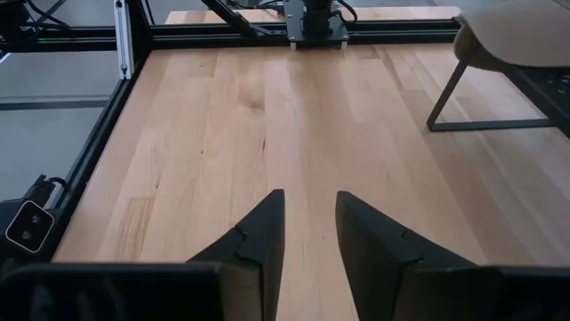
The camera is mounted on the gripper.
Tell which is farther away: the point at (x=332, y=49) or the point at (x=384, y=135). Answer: The point at (x=332, y=49).
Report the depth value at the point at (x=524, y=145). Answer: 42.1 cm.
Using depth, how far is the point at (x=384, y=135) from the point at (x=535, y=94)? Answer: 19.4 cm.
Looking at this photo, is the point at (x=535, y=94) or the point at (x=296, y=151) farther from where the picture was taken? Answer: The point at (x=296, y=151).
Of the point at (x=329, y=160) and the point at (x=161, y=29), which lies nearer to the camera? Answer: The point at (x=329, y=160).
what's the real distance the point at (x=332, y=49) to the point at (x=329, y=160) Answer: 31.3 cm.
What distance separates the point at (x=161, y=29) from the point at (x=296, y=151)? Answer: 42.9 cm.
